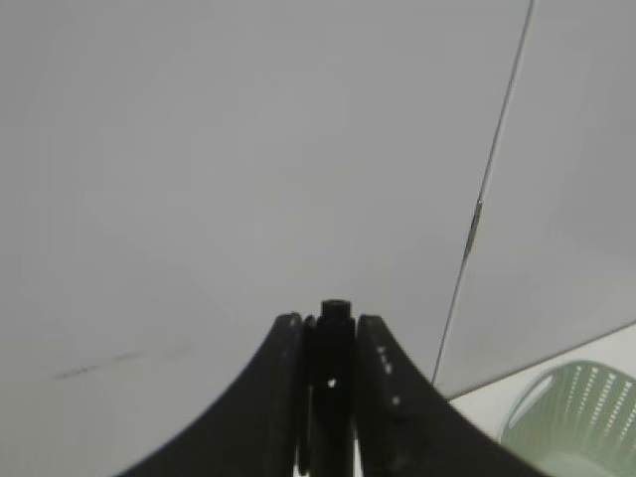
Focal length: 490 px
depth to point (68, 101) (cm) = 19.9
